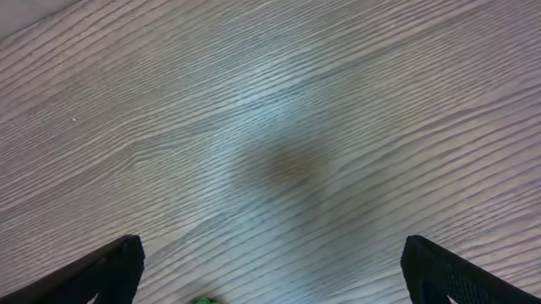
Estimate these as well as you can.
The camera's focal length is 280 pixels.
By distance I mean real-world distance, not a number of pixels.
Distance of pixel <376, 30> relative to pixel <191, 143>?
It's about 21 centimeters.
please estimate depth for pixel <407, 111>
26 centimeters or so.
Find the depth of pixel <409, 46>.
Looks like 26 centimeters.
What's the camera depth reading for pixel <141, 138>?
About 28 centimeters from the camera.
